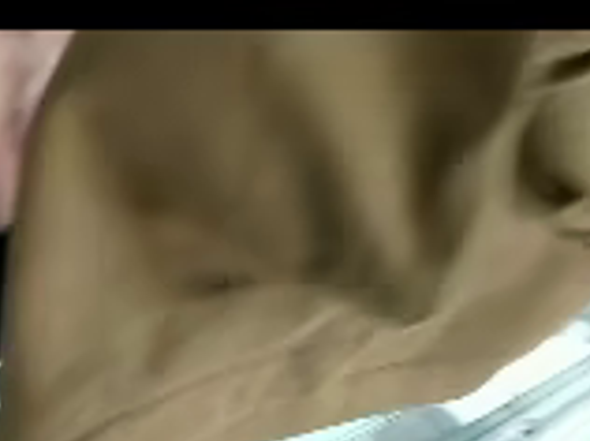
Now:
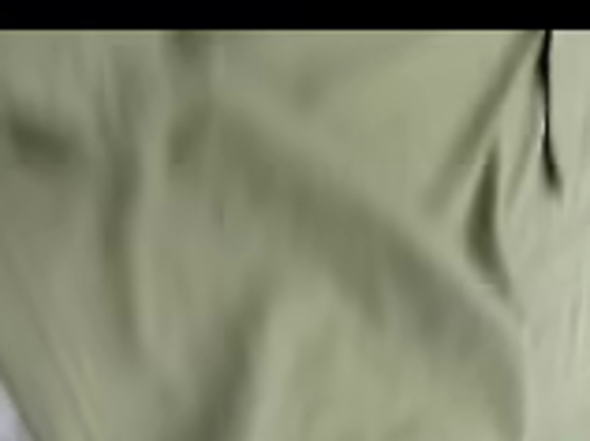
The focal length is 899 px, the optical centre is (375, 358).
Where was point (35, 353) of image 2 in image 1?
out of view
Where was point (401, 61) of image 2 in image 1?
out of view
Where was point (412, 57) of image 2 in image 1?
out of view
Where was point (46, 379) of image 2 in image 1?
out of view
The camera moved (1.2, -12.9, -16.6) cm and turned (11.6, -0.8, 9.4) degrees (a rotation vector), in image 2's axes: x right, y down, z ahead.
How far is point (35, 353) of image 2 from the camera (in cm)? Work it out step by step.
Same point in image 1: out of view, so can't triangulate
Depth ≈ 24.7 cm
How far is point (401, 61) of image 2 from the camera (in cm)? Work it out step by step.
Same point in image 1: out of view, so can't triangulate
Depth ≈ 30.9 cm
